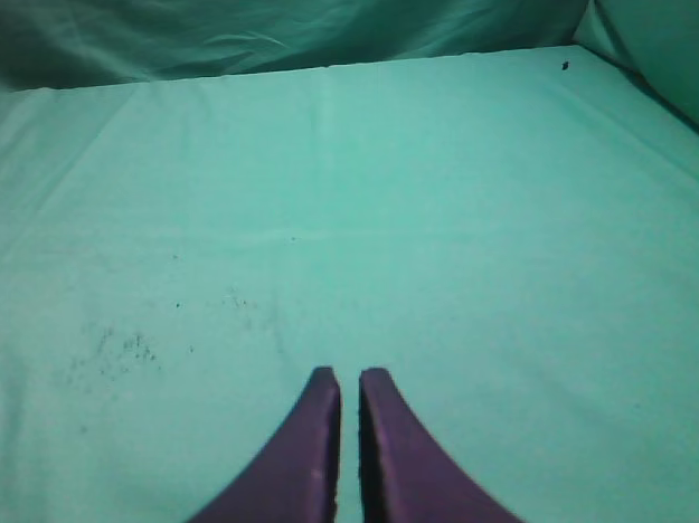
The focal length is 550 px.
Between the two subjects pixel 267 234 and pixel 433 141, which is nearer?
pixel 267 234

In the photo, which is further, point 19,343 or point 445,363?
point 19,343

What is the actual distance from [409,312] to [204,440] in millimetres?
137

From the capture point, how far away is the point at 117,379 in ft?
1.026

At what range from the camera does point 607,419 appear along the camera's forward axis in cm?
27.1

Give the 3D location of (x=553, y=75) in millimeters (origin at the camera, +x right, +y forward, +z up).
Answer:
(217, 584, 199)

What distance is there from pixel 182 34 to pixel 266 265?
44.5 cm

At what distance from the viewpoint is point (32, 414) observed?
29.8 cm

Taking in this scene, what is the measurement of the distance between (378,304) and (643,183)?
23.6 cm

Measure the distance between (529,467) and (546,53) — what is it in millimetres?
525

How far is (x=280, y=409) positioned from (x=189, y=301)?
11.0 cm

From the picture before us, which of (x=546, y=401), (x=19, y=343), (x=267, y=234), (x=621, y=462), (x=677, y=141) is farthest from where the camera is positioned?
(x=677, y=141)

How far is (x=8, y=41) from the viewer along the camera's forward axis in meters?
0.689

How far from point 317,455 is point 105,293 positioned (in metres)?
0.329

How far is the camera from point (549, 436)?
26.6cm

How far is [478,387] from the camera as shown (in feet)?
0.951

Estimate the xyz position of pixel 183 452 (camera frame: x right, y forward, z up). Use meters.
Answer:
(-0.081, 0.274, -0.093)

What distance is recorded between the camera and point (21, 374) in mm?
320

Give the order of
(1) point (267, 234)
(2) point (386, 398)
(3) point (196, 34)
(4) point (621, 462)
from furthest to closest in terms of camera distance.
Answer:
(3) point (196, 34), (1) point (267, 234), (4) point (621, 462), (2) point (386, 398)

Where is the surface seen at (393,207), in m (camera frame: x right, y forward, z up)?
(0.034, 0.423, 0.042)

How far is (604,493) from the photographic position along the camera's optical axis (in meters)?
0.243

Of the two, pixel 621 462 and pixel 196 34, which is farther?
pixel 196 34

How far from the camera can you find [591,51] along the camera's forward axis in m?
0.620
